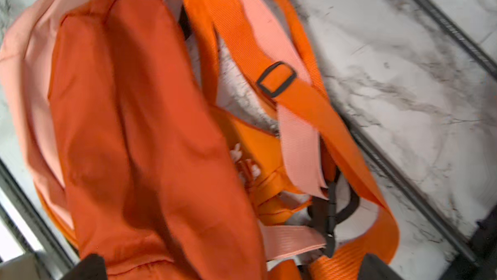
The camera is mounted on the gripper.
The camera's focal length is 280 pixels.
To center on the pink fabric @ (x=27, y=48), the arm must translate left.
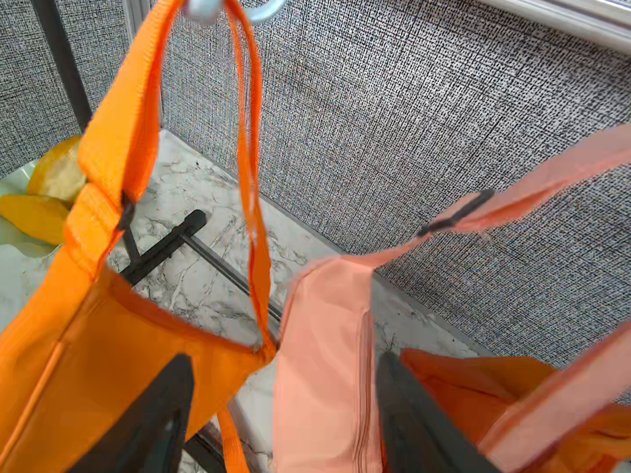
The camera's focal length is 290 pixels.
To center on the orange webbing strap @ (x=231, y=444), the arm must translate left.
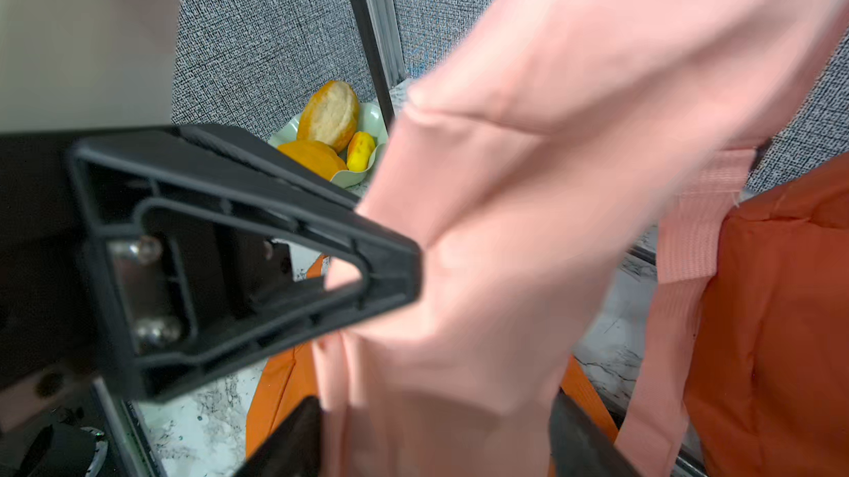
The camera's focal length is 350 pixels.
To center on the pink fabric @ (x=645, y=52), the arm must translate right.
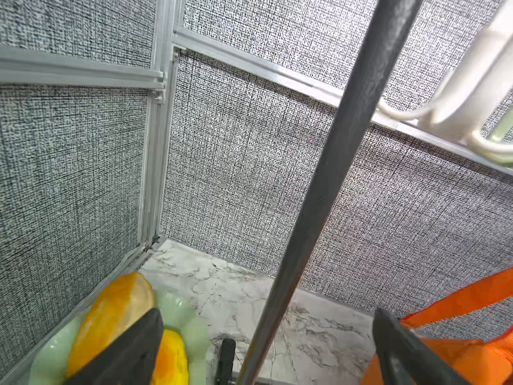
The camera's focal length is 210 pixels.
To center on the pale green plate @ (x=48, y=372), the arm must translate left.
